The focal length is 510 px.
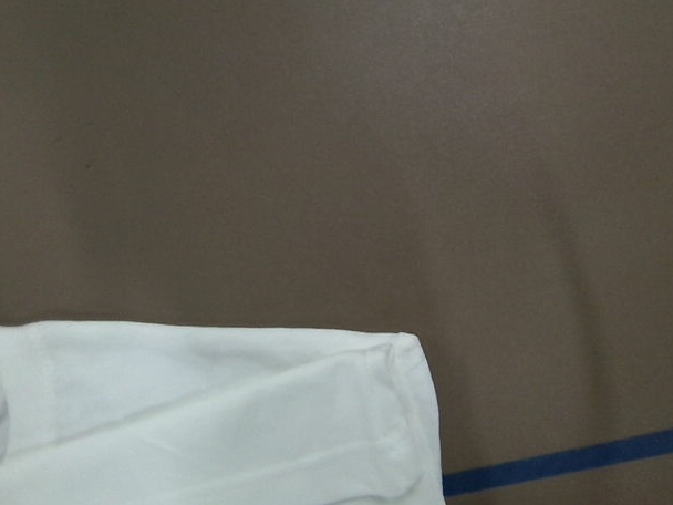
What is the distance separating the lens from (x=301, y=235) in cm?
23.7

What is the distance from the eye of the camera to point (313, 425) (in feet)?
0.76

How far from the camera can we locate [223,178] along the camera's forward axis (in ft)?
0.80

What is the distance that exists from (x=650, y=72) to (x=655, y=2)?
0.03 meters

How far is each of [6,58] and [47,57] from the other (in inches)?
0.92

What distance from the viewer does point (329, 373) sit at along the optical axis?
230 mm

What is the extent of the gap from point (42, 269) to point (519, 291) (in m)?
0.23

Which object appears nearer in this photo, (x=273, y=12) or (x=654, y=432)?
(x=654, y=432)

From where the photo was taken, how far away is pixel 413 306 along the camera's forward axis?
230 millimetres

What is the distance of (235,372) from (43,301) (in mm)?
105

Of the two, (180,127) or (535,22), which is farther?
(180,127)

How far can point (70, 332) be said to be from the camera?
0.821 ft

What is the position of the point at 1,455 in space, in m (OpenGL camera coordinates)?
(-0.167, -0.101, -0.254)

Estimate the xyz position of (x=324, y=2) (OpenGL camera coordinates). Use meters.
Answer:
(-0.005, 0.117, -0.238)

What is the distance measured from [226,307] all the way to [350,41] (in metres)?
0.14

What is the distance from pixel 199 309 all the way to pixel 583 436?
0.591 feet

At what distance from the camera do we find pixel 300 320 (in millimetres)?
237

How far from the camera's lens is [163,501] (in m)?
0.24

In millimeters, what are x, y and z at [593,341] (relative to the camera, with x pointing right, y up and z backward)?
(110, -38, -220)

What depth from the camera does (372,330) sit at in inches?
9.15
